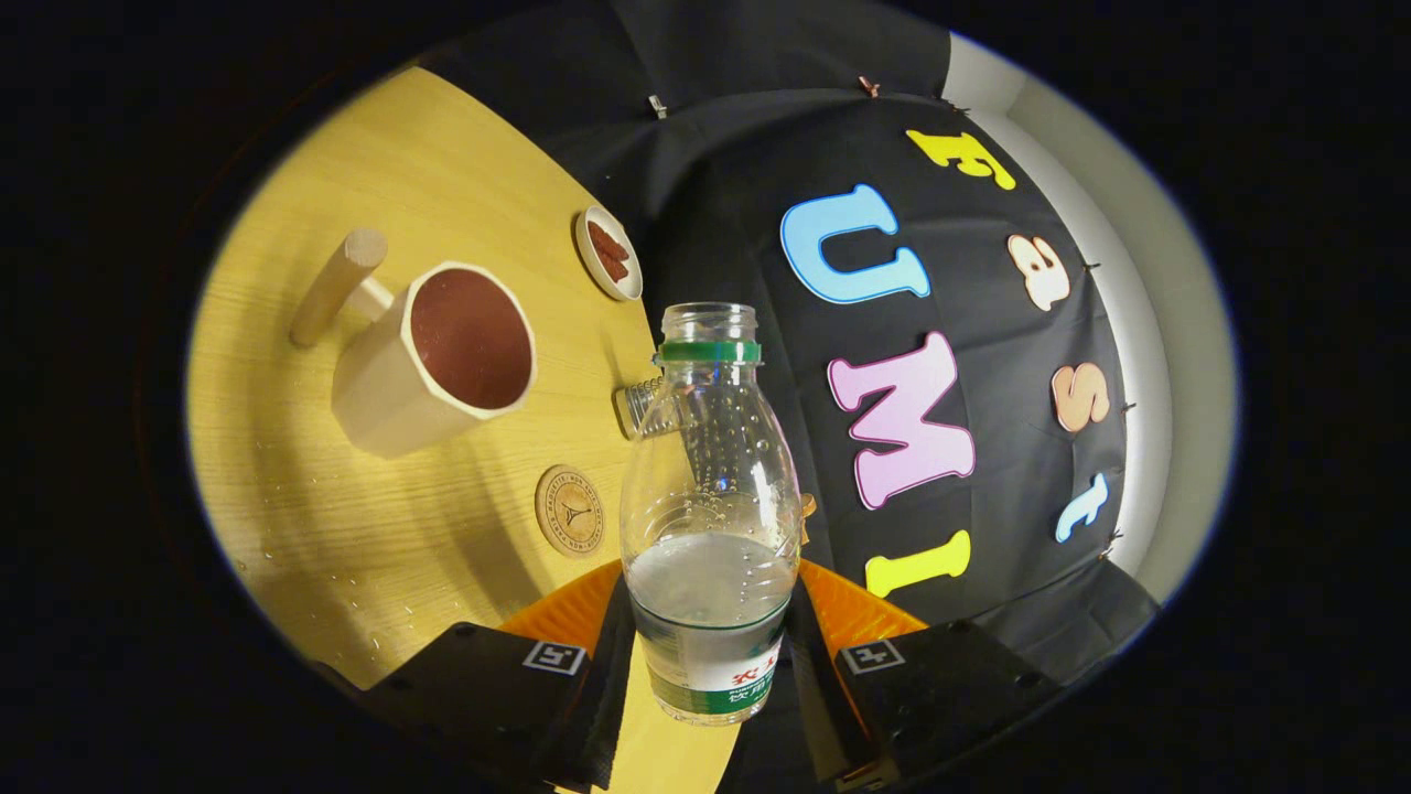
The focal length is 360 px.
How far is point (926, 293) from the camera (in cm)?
64.1
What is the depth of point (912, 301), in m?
0.648
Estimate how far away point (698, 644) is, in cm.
9.4
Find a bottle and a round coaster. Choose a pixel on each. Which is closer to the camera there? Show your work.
Bottle: at (711, 507), depth ≈ 9.6 cm
Round coaster: at (570, 511), depth ≈ 29.7 cm
Depths: 9.6 < 29.7
Answer: bottle
